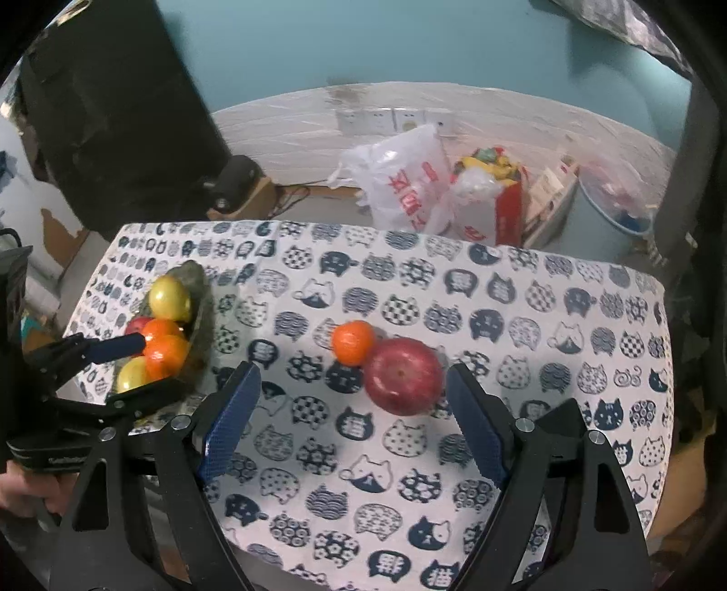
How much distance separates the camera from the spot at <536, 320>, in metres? 0.260 metres
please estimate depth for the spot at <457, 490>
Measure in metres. 0.199 metres
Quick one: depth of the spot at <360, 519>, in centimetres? 19.7 centimetres
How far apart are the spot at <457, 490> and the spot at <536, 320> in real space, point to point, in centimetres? 19.6 centimetres
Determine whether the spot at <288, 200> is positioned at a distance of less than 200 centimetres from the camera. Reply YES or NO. YES
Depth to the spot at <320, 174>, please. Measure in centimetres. 92.9 centimetres
